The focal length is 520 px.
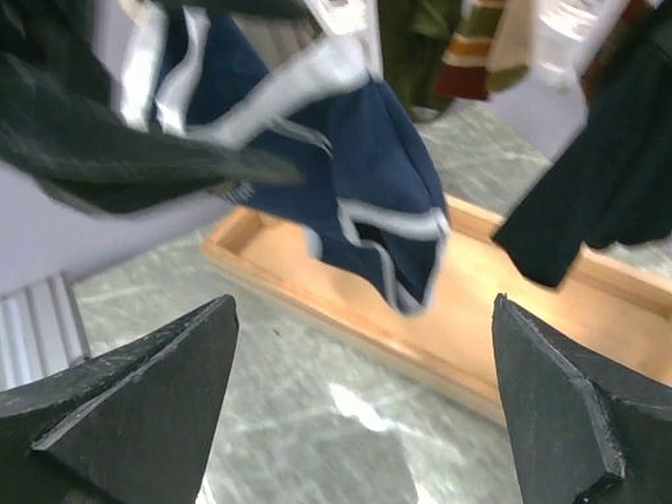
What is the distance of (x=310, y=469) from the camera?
553 millimetres

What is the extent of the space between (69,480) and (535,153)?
0.832 m

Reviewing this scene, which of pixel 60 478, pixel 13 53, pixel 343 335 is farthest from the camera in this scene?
pixel 343 335

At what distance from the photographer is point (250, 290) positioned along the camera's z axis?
2.300ft

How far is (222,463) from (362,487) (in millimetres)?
153

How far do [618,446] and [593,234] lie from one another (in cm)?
35.5

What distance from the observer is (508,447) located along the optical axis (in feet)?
1.767

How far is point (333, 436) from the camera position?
1.873ft

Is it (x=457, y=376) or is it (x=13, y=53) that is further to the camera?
(x=457, y=376)

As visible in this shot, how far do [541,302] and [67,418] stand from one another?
0.635 metres

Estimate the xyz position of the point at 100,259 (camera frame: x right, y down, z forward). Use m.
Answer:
(-0.333, 0.010, 0.766)

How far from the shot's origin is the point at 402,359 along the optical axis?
22.75 inches

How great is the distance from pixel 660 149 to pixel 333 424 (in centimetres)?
42.3

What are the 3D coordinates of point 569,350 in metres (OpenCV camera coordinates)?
(0.046, 0.019, 0.099)

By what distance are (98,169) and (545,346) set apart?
0.462 feet

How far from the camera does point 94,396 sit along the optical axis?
0.083 meters

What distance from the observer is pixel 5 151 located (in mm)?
145

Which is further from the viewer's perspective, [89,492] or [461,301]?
[461,301]

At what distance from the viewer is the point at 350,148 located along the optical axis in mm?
228

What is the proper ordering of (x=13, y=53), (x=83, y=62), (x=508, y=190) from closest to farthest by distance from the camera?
1. (x=13, y=53)
2. (x=83, y=62)
3. (x=508, y=190)

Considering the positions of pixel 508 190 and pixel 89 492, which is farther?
pixel 508 190

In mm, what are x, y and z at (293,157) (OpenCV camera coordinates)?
(-22, -50, 275)

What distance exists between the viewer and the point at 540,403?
99 millimetres
